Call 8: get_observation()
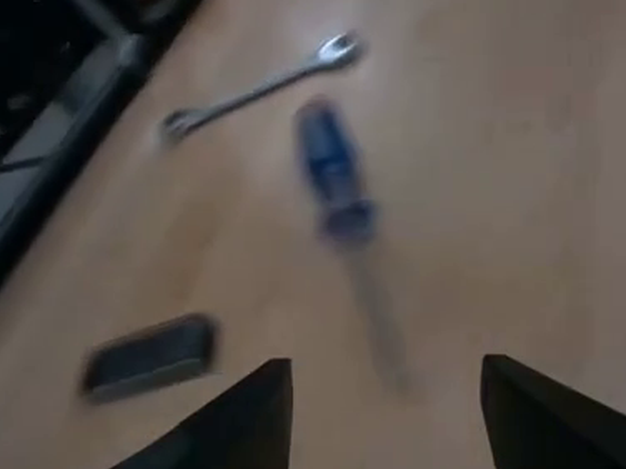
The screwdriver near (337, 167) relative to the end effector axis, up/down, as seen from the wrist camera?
Roughly 2.3 centimeters up.
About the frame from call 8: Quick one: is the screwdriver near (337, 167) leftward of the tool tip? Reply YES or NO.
YES
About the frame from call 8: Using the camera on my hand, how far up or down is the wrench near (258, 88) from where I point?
I'd say 6.0 centimeters up.
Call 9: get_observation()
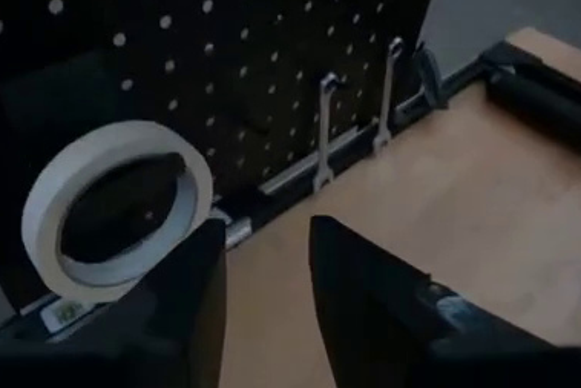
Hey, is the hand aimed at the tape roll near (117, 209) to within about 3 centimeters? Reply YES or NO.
NO
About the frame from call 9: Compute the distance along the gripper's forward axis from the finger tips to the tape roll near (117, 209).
About 11.5 centimeters, forward only.
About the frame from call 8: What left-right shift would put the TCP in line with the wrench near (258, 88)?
Should be 6.3 centimeters to the left.
